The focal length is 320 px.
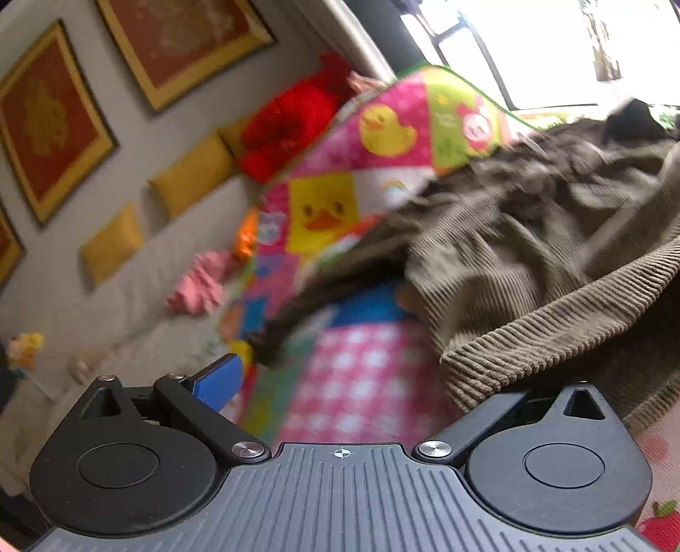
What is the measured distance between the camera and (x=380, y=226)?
0.401 m

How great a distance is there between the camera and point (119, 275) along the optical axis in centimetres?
119.6

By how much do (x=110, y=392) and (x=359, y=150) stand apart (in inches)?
26.85

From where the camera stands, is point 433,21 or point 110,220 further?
point 433,21

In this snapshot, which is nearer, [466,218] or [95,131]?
[466,218]

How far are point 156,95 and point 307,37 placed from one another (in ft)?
2.466

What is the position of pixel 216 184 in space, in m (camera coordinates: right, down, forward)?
(-0.530, -0.409, 1.241)

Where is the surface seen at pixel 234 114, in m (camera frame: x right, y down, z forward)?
(-0.485, -0.757, 1.248)

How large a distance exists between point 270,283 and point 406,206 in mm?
351

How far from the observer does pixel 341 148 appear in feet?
2.250

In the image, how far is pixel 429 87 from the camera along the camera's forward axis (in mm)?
587

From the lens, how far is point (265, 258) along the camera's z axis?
81.7cm

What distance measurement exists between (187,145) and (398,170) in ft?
3.564

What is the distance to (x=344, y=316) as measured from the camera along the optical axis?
1.017 feet

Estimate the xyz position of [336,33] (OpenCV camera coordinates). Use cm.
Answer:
(-1.6, -88.0, 88.4)

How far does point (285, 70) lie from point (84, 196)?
1.173 meters

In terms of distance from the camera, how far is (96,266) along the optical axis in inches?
48.09

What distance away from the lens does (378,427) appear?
180 mm

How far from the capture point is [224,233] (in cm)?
118.8

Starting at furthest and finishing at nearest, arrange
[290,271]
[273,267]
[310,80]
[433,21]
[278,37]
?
1. [433,21]
2. [278,37]
3. [310,80]
4. [273,267]
5. [290,271]

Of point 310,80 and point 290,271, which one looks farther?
point 310,80

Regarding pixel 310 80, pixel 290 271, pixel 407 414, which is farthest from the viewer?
pixel 310 80

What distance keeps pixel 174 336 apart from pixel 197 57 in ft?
4.131
